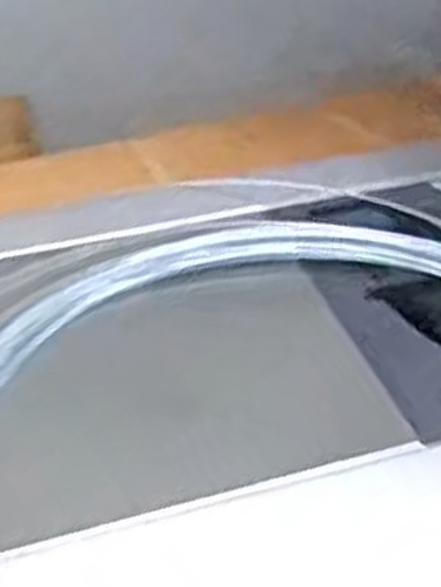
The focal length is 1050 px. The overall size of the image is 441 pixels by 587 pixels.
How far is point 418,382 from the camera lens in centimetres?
64.8

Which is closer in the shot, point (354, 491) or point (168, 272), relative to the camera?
point (354, 491)

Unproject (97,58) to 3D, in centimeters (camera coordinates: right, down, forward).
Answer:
(-18.8, -35.9, 161.7)

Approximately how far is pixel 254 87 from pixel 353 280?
99.5 centimetres

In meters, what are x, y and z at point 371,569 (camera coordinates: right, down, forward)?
(0.083, 0.152, 0.578)

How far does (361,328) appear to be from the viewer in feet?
2.302

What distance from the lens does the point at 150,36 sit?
1.612 meters

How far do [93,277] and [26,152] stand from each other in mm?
894

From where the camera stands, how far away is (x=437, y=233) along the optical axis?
76.2cm

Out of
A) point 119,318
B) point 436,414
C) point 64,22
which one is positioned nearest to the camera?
point 436,414

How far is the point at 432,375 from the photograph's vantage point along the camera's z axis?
650 mm

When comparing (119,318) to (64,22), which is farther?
(64,22)

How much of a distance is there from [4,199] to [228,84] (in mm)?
408

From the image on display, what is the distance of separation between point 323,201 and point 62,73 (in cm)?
91.4

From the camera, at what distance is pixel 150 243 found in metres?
0.784

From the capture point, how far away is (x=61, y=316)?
71.2 cm

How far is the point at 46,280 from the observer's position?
743mm

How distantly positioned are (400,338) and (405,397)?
6.3 centimetres

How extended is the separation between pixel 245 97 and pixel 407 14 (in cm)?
29.0

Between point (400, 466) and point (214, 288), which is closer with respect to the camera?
point (400, 466)

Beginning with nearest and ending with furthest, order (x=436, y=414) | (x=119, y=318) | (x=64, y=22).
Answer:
(x=436, y=414) < (x=119, y=318) < (x=64, y=22)

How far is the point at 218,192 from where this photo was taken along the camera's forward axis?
2.864ft

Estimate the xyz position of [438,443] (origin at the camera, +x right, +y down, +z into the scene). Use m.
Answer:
(0.127, 0.087, 0.603)
